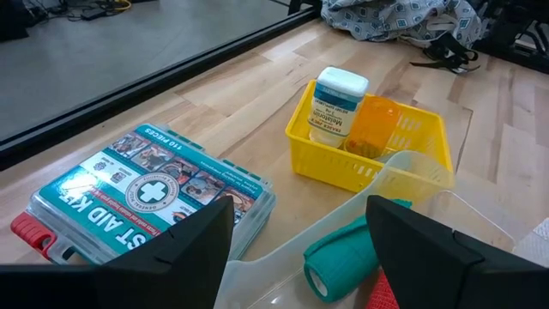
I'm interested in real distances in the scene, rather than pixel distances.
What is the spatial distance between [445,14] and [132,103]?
57.0 centimetres

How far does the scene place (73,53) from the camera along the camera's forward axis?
190.5 centimetres

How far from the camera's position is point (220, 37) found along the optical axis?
7.704 ft

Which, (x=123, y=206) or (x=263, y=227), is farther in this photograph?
(x=263, y=227)

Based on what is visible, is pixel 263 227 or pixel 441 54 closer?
pixel 263 227

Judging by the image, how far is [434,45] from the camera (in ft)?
1.759

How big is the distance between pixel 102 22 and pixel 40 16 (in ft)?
1.337

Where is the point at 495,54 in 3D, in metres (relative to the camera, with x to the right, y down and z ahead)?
(0.474, -0.223, 0.596)

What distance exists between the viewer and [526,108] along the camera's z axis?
0.453 m

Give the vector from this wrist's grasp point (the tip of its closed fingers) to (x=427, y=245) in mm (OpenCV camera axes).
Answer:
(28, 3, -40)

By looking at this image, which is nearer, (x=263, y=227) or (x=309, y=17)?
(x=263, y=227)

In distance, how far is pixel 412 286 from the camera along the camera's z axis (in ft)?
0.253

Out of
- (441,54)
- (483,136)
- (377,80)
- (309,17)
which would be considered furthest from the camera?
(309,17)

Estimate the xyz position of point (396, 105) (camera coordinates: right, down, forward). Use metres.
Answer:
(0.126, -0.055, 0.292)

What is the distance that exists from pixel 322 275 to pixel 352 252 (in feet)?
0.097

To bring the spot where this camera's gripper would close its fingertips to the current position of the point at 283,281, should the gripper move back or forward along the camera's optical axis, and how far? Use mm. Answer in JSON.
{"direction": "forward", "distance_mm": 104}

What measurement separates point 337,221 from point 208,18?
2.839 m

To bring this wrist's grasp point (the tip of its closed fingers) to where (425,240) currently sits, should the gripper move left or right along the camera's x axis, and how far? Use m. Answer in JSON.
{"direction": "right", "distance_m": 0.028}

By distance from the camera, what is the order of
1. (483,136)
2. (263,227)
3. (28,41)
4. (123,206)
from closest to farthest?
1. (123,206)
2. (263,227)
3. (483,136)
4. (28,41)

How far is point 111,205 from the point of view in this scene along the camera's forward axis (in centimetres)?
18.5

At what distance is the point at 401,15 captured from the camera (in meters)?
0.535

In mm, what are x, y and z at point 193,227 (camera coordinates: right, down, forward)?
(-23, 19, 76)

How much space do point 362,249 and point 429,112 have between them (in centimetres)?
18.0

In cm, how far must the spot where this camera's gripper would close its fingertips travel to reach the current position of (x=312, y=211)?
15.7

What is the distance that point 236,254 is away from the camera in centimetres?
18.8

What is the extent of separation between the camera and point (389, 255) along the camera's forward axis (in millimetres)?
89

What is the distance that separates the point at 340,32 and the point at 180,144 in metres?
0.486
